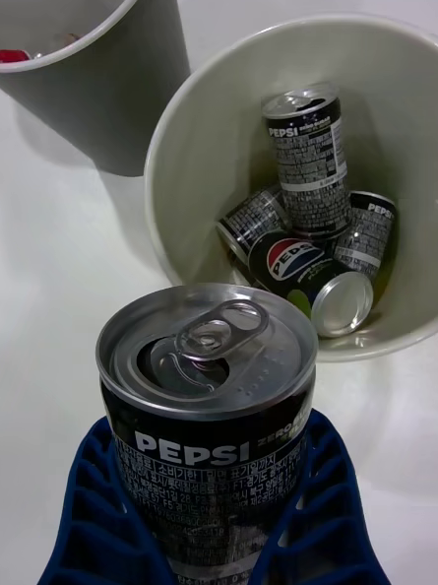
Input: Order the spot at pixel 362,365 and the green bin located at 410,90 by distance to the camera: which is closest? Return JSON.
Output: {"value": "green bin located at 410,90"}
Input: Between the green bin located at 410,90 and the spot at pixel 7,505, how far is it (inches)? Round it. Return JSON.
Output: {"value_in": 22}
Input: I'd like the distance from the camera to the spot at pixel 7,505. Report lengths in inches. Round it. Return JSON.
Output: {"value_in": 17}
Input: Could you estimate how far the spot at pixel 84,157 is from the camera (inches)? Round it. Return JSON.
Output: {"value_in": 20}
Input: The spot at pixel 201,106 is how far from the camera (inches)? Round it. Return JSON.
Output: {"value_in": 10}
